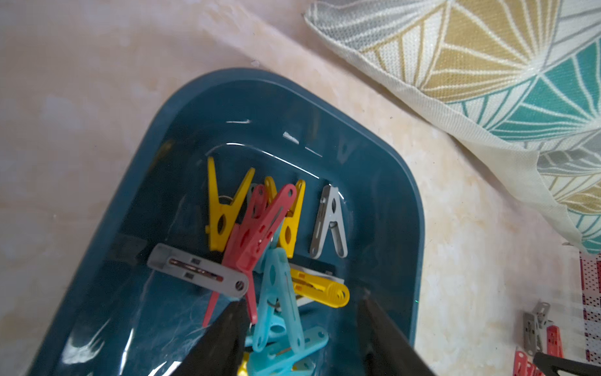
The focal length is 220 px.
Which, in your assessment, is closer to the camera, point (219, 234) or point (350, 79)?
point (219, 234)

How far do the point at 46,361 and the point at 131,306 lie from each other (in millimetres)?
59

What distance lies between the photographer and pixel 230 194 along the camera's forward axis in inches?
5.92

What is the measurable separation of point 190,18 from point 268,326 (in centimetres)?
20.1

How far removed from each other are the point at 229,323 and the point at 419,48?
15.4 cm

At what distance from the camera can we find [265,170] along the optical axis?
0.16 meters

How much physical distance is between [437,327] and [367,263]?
0.509 feet

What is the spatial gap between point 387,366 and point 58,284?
0.15 meters

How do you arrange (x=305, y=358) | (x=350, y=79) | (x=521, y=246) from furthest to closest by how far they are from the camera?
(x=521, y=246) → (x=350, y=79) → (x=305, y=358)

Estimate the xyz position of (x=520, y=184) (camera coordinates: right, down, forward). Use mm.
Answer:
(246, -4, 245)

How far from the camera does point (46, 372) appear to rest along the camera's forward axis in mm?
62

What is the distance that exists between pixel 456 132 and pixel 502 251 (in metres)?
0.24

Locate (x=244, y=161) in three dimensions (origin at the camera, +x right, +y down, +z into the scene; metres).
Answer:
(-0.040, -0.018, 0.156)

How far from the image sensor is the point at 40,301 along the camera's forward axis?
107 mm

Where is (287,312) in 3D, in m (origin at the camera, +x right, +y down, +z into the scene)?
(-0.007, 0.068, 0.129)

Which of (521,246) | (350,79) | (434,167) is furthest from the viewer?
(521,246)

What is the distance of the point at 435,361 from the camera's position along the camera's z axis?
0.783ft

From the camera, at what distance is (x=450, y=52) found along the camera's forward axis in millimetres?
126

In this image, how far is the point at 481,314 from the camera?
0.949 ft

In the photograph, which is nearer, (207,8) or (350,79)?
(207,8)

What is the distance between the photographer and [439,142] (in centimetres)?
28.3

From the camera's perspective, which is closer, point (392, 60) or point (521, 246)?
point (392, 60)

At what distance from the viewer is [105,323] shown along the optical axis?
97 mm
